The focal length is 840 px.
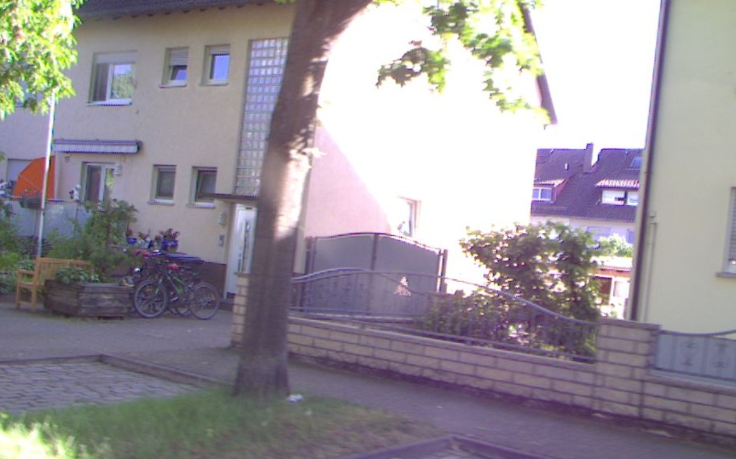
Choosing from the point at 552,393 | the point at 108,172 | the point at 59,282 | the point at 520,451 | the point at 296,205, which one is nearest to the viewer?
the point at 520,451

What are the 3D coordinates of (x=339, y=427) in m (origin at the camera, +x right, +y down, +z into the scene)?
(-0.22, 1.56, 6.84)

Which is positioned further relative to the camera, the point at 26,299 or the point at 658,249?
the point at 26,299

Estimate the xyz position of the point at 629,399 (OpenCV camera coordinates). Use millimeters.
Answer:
(2696, 1683, 8301)

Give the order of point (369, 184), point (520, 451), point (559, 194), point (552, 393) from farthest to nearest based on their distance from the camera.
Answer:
point (559, 194), point (369, 184), point (552, 393), point (520, 451)

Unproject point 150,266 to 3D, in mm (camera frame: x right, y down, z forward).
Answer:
(-4484, 802, 18487)

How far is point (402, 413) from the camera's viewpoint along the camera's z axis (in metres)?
8.18

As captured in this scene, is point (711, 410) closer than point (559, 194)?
Yes

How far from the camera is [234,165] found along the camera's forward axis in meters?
19.9

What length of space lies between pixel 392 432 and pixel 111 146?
1714 centimetres

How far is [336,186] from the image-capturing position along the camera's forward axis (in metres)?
19.1

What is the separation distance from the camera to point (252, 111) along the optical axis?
20.0 metres

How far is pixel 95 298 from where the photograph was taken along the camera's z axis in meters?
14.5

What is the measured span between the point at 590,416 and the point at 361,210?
38.4 ft

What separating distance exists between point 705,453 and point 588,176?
54.6m

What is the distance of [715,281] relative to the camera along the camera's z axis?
41.5ft

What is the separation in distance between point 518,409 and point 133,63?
54.6 ft

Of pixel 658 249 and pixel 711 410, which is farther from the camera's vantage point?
pixel 658 249

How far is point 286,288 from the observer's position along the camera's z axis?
729 centimetres

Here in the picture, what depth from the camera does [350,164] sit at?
19.4 meters

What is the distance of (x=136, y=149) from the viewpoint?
21.8 m

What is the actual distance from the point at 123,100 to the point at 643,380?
711 inches

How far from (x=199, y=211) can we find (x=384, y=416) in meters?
13.8
